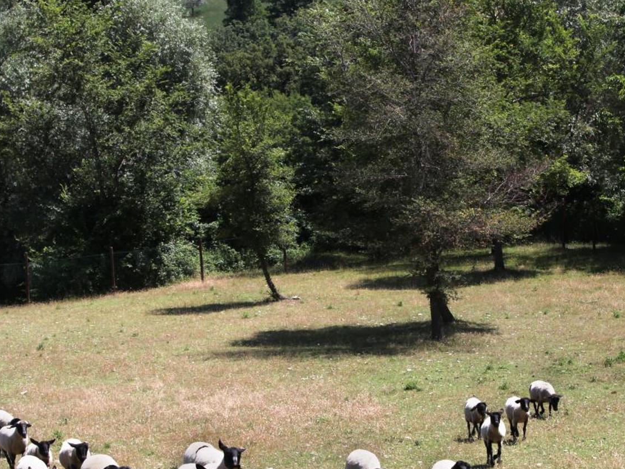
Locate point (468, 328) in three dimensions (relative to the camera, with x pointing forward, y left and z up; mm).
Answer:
(39128, -6123, -3673)

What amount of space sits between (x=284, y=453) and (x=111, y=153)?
40262mm

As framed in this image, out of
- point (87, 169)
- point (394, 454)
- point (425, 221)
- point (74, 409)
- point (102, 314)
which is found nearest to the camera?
point (394, 454)

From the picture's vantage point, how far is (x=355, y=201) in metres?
40.3

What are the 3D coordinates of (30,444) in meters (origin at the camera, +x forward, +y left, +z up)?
(19.41, 5.31, -3.97)

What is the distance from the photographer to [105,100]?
2308 inches

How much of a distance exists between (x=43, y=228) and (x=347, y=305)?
21.3 metres

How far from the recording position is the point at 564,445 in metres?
21.6

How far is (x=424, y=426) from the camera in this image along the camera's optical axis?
23.7m

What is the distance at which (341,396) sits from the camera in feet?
90.1

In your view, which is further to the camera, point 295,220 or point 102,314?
point 295,220

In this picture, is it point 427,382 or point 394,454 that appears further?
point 427,382

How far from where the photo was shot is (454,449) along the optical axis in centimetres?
2150

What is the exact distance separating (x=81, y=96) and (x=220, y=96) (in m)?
15.3

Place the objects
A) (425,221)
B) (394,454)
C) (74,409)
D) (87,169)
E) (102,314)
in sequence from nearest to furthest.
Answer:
(394,454), (74,409), (425,221), (102,314), (87,169)

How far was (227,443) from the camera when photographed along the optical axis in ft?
73.0

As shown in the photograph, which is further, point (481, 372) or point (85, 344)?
point (85, 344)

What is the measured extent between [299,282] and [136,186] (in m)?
11.0

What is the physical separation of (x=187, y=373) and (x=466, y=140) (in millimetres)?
14314

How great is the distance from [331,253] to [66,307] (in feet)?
74.9

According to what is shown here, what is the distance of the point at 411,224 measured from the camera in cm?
3628

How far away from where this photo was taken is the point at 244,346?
122ft

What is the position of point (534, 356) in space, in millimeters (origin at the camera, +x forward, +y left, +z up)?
(32628, -7273, -3994)
